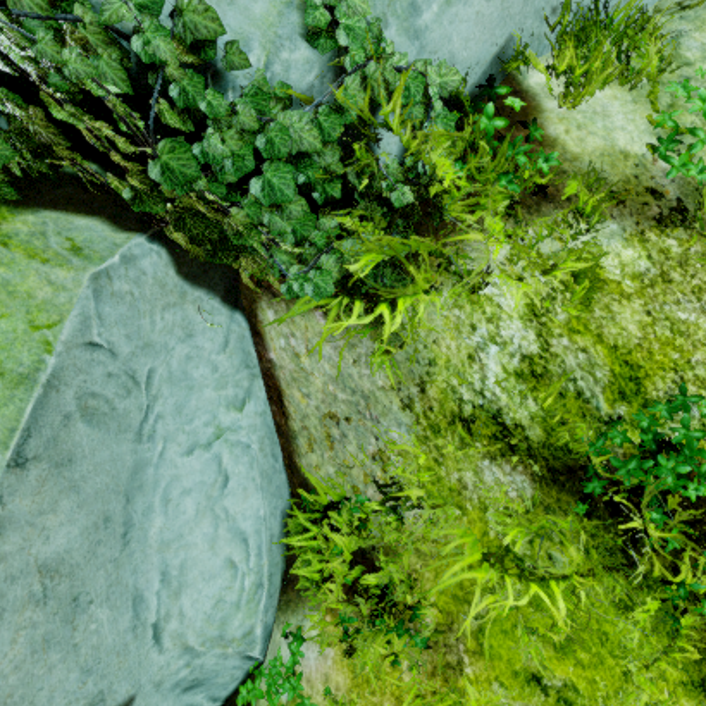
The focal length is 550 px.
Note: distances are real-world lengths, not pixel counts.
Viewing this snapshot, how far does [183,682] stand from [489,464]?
6.75 feet

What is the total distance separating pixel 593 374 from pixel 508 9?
1.87m

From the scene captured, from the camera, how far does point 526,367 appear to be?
2819 millimetres

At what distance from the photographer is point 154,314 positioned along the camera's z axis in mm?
2749

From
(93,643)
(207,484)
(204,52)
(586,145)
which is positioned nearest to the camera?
(204,52)

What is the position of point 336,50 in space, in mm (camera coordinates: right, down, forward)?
(-77, -1346, 2379)

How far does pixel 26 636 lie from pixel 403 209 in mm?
2500

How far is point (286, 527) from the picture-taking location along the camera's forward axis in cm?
357

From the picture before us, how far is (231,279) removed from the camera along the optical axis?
3196 millimetres

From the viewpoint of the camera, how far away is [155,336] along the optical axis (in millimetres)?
2782

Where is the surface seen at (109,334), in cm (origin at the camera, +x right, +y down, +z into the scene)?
(-116, -9, 256)

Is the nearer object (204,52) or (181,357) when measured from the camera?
(204,52)

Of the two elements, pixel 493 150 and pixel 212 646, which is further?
pixel 212 646

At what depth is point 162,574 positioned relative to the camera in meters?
2.92

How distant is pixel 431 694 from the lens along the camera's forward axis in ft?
9.46

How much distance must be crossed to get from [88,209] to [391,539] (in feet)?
7.57

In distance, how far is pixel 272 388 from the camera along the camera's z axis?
3.37 meters

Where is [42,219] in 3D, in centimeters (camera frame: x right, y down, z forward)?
(-150, -65, 254)

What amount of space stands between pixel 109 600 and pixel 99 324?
131cm

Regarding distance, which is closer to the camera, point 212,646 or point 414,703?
point 414,703

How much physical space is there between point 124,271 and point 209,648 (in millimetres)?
2104

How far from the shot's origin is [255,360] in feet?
10.9

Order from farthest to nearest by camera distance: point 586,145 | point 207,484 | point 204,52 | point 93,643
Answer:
point 207,484 > point 586,145 > point 93,643 > point 204,52
